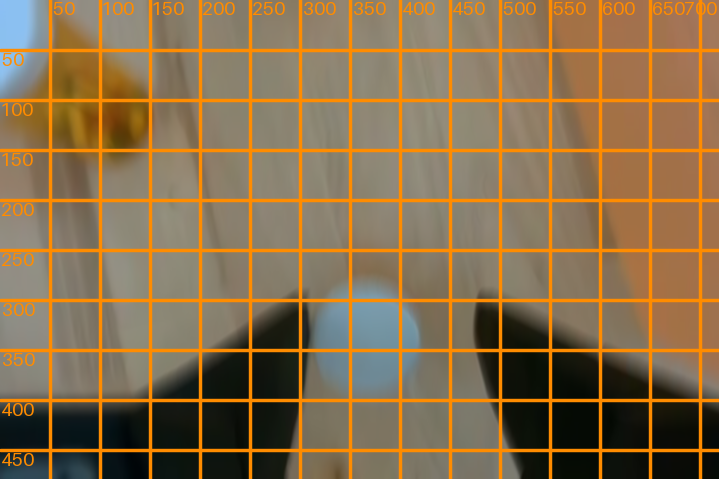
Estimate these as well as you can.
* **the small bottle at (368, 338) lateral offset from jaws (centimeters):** left 0.6
